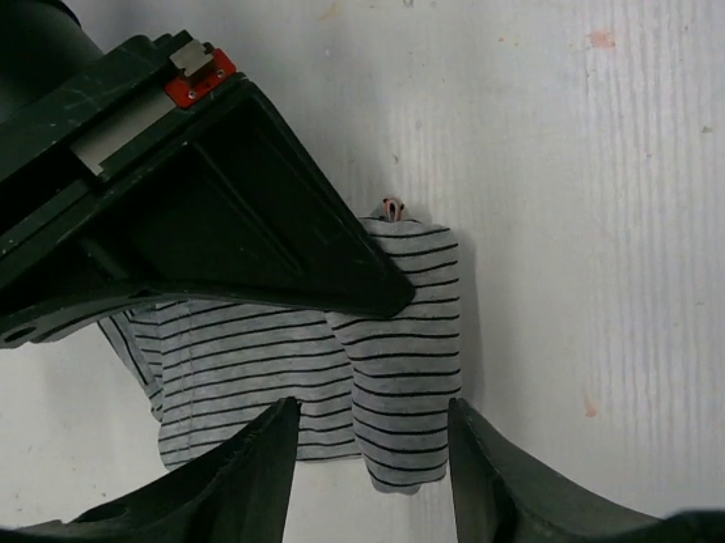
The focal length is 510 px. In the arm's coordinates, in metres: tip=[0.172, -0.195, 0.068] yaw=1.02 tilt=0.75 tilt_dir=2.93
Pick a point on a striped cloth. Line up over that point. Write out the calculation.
Striped cloth: at (373, 385)
Spot straight below the gripper: (404, 377)
Gap right in the picture ≈ -0.012 m
Gap up in the picture ≈ -0.004 m
Picture right, in the arm's axes = (cos(yaw), sin(yaw)) = (cos(1.02), sin(1.02)) = (0.523, 0.852)
Picture up, in the arm's axes = (-sin(yaw), cos(yaw)) = (-0.852, 0.523)
Move = gap right * picture right + gap up * picture up = -0.012 * (0.523, 0.852) + (-0.004) * (-0.852, 0.523) = (-0.003, -0.012) m
New position = tip + move = (0.172, -0.195) + (-0.003, -0.012) = (0.169, -0.207) m
Length of the move = sqrt((-0.003)^2 + (-0.012)^2) = 0.012 m
Lined up already (within 0.02 m)? 0.012 < 0.02, so yes
